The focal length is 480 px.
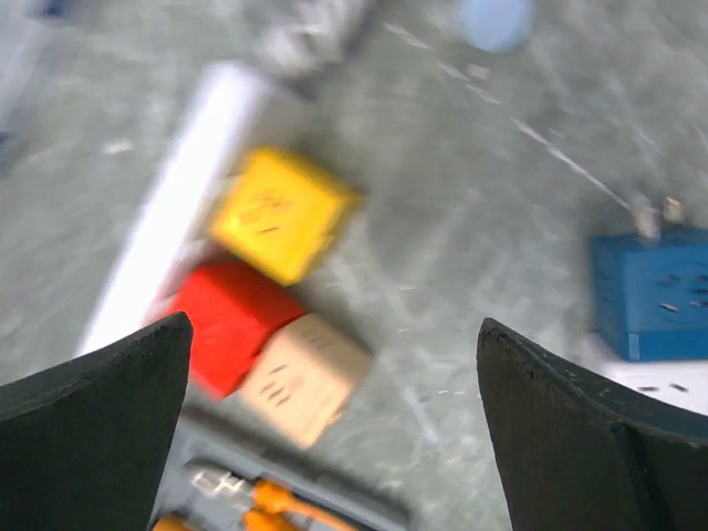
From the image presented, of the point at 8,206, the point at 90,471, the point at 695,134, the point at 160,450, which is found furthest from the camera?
the point at 8,206

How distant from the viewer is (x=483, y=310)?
0.31 metres

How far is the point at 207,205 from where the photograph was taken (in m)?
0.27

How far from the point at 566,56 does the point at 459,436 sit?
252mm

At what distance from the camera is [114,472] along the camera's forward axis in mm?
99

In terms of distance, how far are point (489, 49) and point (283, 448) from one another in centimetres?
31.0

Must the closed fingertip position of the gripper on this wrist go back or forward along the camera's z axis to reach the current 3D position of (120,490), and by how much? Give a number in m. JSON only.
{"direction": "back", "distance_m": 0.048}

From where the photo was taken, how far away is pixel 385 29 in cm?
30.0

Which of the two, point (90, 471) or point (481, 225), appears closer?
point (90, 471)

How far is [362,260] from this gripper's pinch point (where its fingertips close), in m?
0.18

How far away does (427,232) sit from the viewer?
0.31 meters

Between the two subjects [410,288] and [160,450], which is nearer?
[160,450]

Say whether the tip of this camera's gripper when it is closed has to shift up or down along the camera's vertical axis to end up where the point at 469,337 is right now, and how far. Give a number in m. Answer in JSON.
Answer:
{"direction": "down", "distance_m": 0.030}

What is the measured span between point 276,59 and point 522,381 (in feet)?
0.74

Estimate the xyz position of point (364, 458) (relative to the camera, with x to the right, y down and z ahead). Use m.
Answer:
(0.008, 0.141, 0.347)

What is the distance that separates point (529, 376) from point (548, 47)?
247mm

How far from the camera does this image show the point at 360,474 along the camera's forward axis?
13.77 inches

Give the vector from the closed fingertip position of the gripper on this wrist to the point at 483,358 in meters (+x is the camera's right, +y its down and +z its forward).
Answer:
(0.044, 0.009, -0.009)

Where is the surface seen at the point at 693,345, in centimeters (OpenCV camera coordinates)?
(16.9, 4.0, 23.5)

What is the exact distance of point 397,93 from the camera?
0.30 metres

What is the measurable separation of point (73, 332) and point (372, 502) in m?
0.27

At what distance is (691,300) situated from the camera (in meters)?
0.23

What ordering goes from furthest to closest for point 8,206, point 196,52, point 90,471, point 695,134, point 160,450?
point 8,206, point 196,52, point 695,134, point 160,450, point 90,471

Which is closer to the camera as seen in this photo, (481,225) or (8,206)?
(481,225)

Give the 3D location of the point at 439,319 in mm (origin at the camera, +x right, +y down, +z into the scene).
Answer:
(57, 36, 320)

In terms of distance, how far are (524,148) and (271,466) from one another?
27.6 centimetres

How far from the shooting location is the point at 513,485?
0.373 ft
